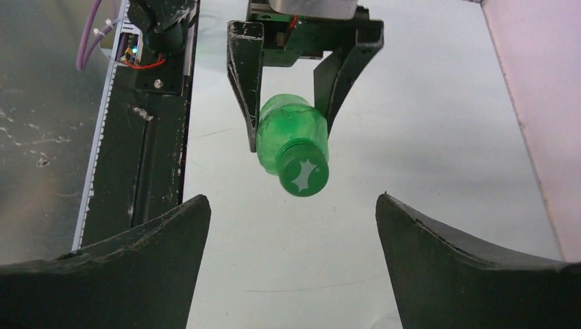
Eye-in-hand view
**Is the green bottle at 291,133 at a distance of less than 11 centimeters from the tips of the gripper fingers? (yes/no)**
Yes

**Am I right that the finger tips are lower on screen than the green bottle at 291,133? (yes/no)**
Yes

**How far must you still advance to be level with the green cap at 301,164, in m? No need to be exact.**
0.04 meters

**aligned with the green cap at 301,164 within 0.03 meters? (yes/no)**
Yes

